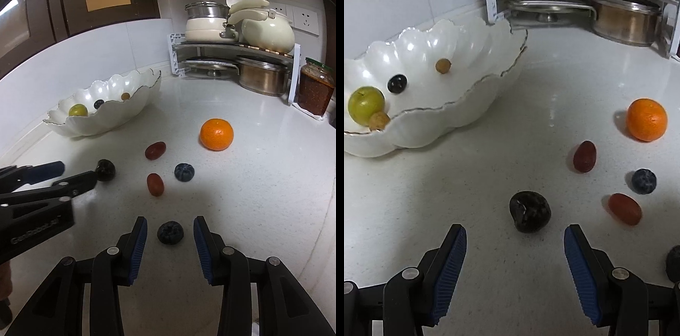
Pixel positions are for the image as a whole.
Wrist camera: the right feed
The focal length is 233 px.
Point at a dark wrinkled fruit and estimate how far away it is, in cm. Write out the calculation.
Pixel: (530, 211)
Edge pixels: (523, 191), (537, 231)
Apparent size = sqrt((537 - 523)^2 + (231 - 191)^2) = 42 px
Actual size ≈ 2.9 cm
Distance from the camera = focal length * actual size / apparent size = 233 * 2.9 / 42 = 16.1 cm
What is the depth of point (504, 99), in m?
0.268
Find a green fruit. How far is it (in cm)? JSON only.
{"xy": [365, 104], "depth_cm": 21.6}
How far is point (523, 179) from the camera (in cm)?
19.2
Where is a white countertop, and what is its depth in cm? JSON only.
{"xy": [366, 215], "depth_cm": 17.6}
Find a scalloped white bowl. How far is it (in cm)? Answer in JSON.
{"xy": [457, 117], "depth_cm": 18.7}
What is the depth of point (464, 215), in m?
0.174
